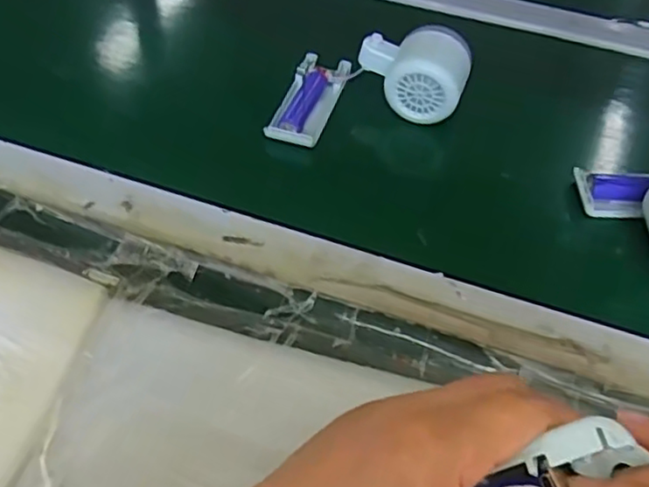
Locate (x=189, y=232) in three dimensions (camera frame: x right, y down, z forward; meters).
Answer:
(-0.089, -0.007, 0.423)

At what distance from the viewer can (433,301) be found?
39.6 cm

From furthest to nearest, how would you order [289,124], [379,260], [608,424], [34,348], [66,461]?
[289,124] → [379,260] → [34,348] → [66,461] → [608,424]

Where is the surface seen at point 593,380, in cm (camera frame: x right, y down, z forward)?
(15.2, 7.8, 35.8)

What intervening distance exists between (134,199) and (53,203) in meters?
0.053

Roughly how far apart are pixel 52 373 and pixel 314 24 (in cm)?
80.9

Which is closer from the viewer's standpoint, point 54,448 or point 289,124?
point 54,448

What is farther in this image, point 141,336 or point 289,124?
point 289,124

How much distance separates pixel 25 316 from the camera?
0.371 metres

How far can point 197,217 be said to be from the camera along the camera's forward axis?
431 mm

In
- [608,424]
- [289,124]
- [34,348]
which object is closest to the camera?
[608,424]

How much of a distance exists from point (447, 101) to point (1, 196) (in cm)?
32.4

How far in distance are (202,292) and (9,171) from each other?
0.171 meters

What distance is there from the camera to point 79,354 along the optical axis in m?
0.360

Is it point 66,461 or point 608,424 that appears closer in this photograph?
point 608,424

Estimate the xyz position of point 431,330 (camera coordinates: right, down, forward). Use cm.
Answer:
(6.4, 5.1, 37.8)

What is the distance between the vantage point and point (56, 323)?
1.210ft

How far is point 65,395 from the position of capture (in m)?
0.345

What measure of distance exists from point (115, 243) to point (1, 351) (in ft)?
0.316

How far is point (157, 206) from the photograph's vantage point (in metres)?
0.438

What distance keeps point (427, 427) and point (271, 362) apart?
0.599ft

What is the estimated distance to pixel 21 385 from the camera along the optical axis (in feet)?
1.139

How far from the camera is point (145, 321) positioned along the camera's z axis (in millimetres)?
375
